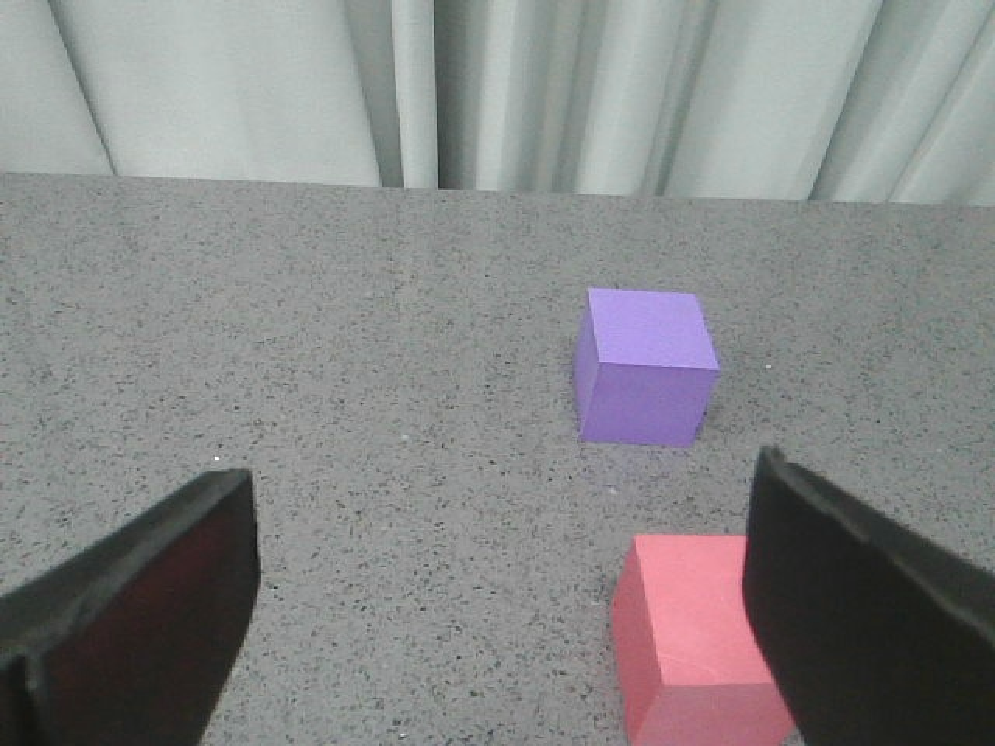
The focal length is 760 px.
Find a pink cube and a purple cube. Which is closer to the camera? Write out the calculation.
Pink cube: at (695, 679), depth ~ 26.0 cm
Purple cube: at (644, 364), depth ~ 37.6 cm
Depths: 26.0 < 37.6
Closer: pink cube
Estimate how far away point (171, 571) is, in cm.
8.0
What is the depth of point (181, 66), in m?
0.534
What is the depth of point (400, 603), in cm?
33.6
